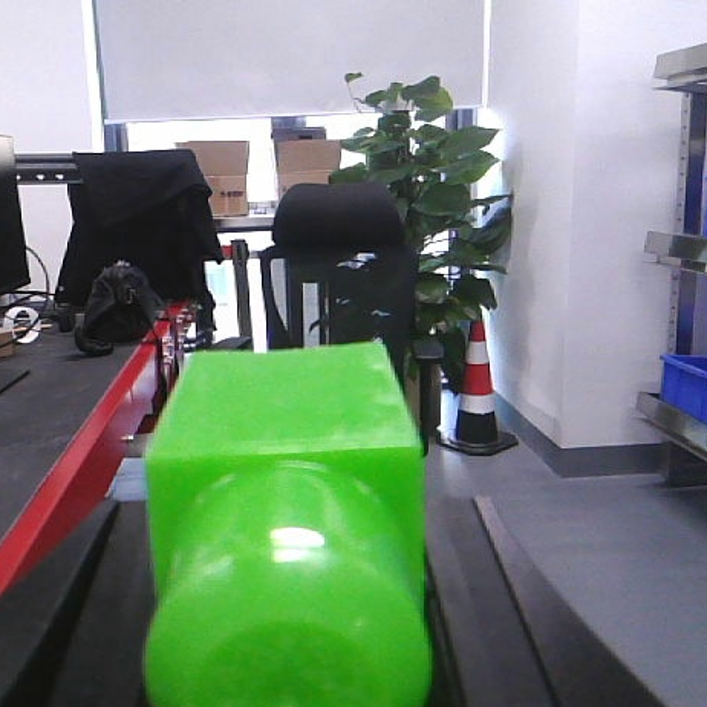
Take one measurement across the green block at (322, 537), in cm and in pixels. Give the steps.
True size ≈ 3.2 cm
Edge pixels: (150, 537), (424, 537)
Size in pixels = 424 - 150 = 274 px
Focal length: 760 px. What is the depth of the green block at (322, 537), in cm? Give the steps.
Distance from the camera = focal length × true size / size in pixels = 760 × 3.2 / 274 = 8.9 cm
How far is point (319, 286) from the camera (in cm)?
227.8
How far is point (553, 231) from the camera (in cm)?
258.9
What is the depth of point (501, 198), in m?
2.88
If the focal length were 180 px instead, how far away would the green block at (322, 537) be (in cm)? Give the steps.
Distance from the camera = focal length × true size / size in pixels = 180 × 3.2 / 274 = 2.1 cm
